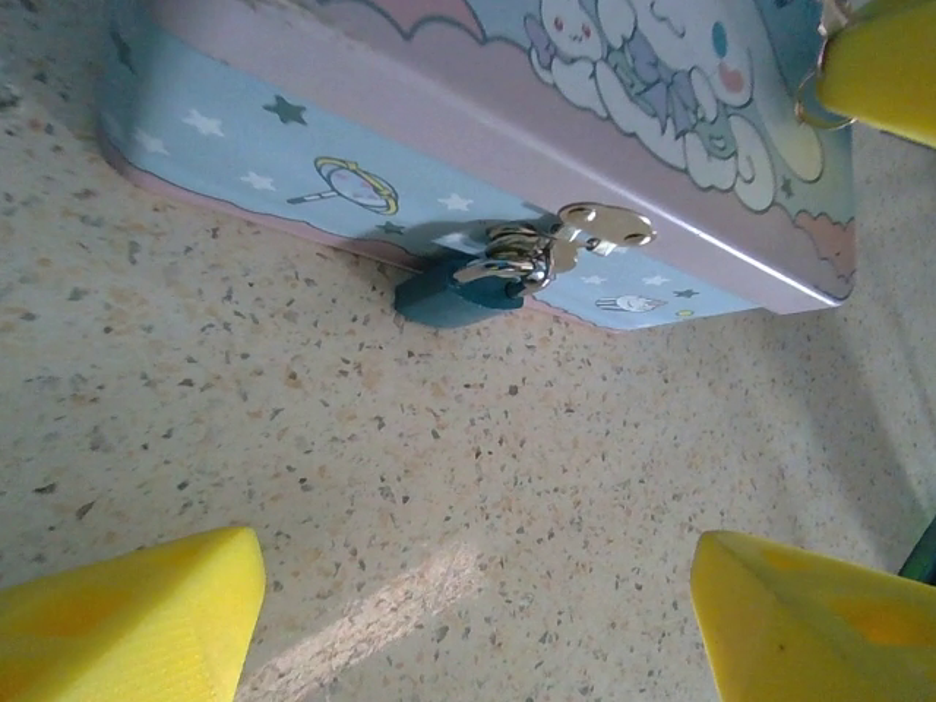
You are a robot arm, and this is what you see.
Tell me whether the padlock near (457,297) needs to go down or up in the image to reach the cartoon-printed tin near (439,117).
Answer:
up
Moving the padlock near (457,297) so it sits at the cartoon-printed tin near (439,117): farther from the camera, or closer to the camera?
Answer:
closer
